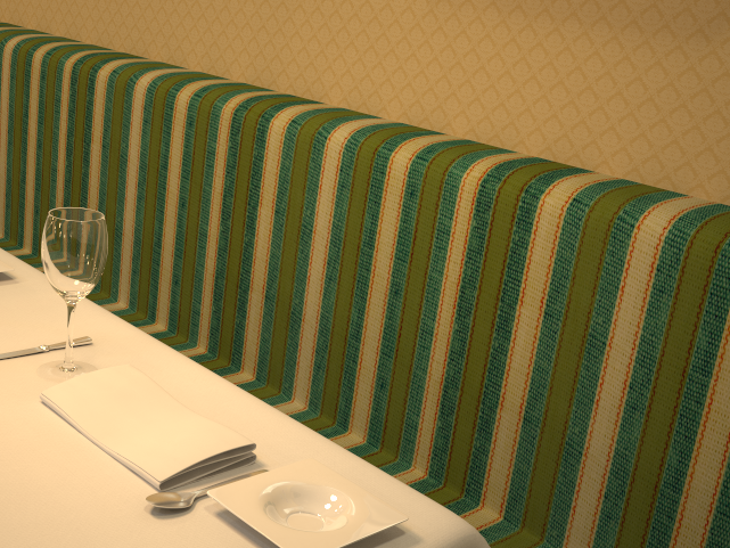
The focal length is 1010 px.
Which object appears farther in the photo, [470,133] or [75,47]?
[75,47]

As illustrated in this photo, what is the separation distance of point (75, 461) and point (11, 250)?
2246 millimetres

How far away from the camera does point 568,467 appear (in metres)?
1.88

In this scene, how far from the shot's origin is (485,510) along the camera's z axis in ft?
6.62

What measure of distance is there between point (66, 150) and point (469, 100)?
1391 mm

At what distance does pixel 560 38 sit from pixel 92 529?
1380 mm

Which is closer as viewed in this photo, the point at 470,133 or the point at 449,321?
the point at 449,321

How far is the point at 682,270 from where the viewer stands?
66.3 inches

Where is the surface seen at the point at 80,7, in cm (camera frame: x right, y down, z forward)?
(-91, -85, 319)

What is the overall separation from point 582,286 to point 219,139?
106cm

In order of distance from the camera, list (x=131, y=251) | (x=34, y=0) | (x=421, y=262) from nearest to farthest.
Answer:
(x=421, y=262), (x=131, y=251), (x=34, y=0)

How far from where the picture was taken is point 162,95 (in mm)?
2635

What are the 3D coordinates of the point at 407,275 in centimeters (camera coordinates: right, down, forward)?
(9, 0, 210)

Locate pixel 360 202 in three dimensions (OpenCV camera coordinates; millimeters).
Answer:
(-11, -154, 2171)

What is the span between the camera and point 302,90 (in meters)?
2.52

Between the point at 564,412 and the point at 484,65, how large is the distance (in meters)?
0.75

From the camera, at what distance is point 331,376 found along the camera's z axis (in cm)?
229

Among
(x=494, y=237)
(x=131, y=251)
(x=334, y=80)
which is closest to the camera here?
(x=494, y=237)

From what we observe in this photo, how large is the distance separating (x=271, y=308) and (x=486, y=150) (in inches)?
26.4

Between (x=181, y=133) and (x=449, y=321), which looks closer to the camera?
(x=449, y=321)

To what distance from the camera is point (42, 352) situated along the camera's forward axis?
56.9 inches

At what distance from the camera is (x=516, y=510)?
6.47 feet

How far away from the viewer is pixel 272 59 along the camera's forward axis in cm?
258
